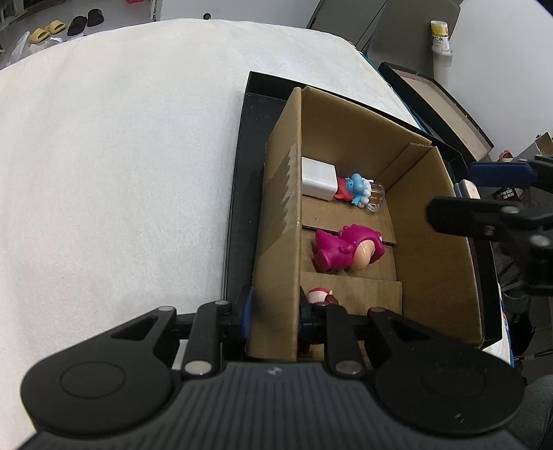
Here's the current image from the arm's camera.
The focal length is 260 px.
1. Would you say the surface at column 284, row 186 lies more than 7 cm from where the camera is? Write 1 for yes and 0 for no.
1
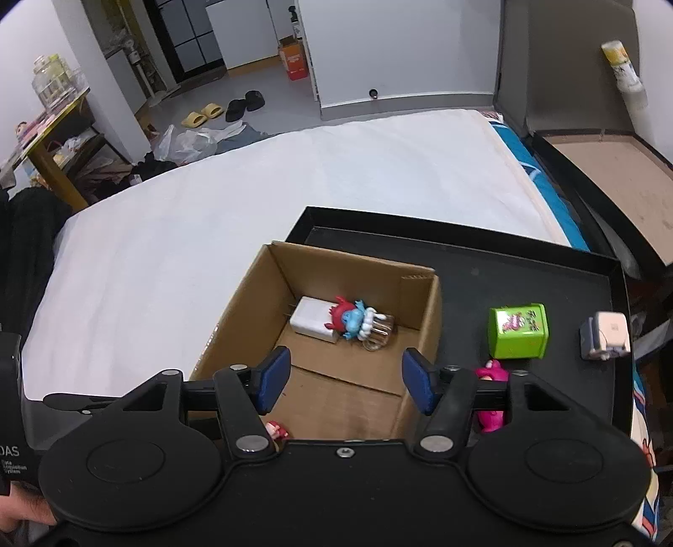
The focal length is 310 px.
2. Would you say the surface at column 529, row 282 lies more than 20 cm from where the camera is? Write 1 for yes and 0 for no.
1
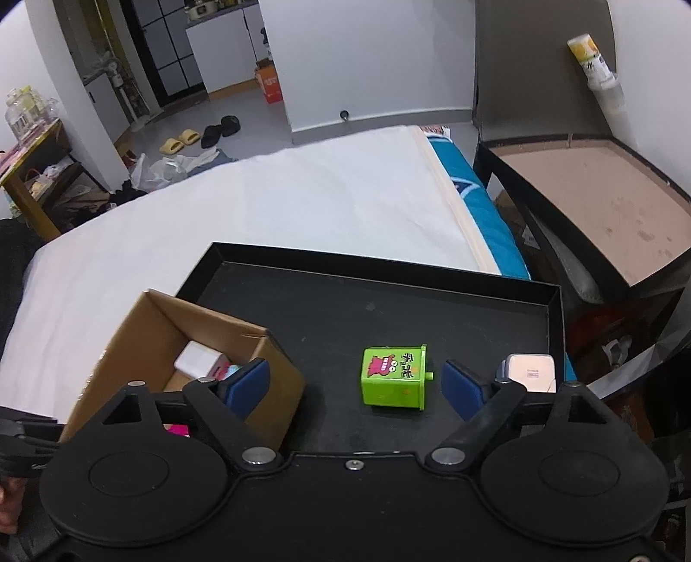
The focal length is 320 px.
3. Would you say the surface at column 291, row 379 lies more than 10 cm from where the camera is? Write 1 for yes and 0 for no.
1
